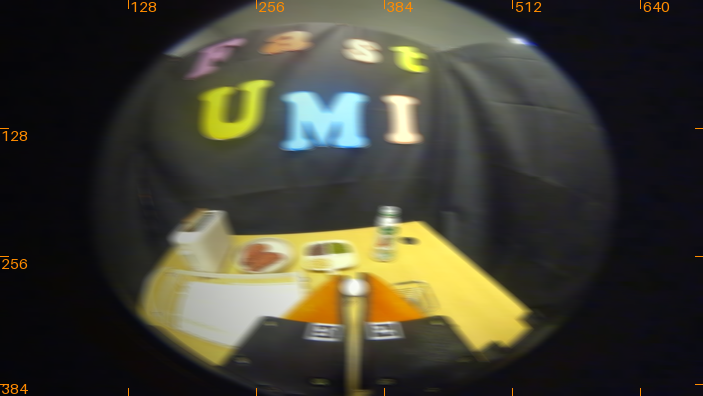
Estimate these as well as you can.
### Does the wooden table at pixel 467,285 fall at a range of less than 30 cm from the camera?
No

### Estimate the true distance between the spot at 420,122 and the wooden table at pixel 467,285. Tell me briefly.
~91.6 cm

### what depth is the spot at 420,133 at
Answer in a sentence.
Its depth is about 87.8 cm.

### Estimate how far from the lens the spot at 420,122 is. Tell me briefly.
Roughly 86.0 cm from the viewpoint.

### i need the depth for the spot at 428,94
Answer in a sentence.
Its depth is about 81.7 cm.

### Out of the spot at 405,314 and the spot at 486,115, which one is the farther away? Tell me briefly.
Looks like the spot at 486,115.

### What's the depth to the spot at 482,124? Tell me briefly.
Somewhere near 71.1 cm.

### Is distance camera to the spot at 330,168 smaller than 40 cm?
No

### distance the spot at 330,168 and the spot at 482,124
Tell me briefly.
About 86.8 cm apart.

